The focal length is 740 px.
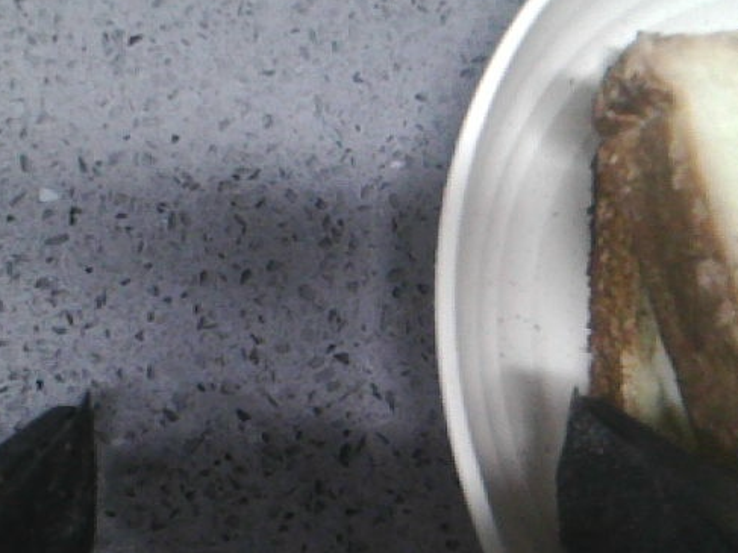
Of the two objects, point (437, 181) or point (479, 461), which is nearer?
point (479, 461)

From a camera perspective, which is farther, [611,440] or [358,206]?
[358,206]

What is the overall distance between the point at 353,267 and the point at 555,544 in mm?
62

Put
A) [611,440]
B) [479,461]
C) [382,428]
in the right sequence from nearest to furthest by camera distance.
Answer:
1. [611,440]
2. [479,461]
3. [382,428]

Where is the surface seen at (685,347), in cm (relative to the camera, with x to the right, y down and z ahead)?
(4.9, 1.1, 11.9)

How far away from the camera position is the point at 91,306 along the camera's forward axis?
132 mm

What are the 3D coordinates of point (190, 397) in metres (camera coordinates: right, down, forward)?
(-0.032, 0.022, 0.132)

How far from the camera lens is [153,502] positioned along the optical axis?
0.128 meters

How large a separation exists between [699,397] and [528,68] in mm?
64

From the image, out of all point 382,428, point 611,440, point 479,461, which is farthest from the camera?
point 382,428

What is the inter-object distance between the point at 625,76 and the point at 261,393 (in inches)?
3.23

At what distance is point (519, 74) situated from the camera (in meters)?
0.137

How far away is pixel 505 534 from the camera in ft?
0.379

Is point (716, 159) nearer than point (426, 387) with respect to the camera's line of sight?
Yes

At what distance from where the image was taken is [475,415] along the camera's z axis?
0.403 ft

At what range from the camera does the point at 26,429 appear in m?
0.090

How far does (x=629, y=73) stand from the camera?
0.400 feet

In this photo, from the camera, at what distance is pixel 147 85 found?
0.464 feet

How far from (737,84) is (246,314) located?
0.294 feet

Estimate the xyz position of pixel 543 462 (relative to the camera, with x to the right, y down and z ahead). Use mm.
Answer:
(32, 34, 140)

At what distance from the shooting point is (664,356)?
13.2 cm

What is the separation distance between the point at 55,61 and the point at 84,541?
3.48 inches

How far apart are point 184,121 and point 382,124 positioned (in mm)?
39
